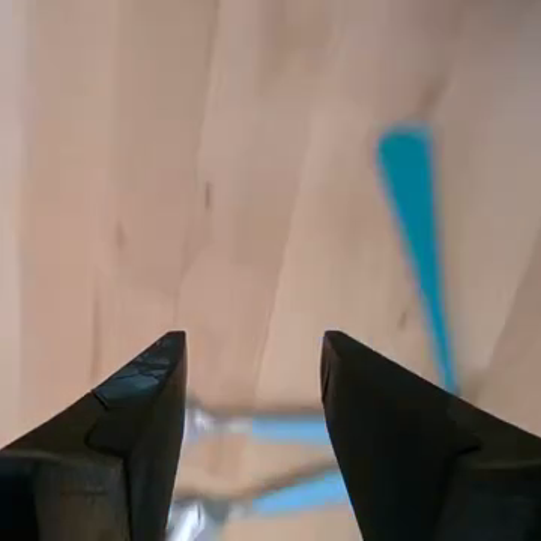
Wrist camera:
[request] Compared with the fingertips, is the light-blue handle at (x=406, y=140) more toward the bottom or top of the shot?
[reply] Top
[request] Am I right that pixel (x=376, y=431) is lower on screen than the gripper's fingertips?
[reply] Yes
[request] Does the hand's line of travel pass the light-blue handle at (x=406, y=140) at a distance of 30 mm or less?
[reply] No
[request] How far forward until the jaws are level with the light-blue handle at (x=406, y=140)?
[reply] Approx. 0.104 m
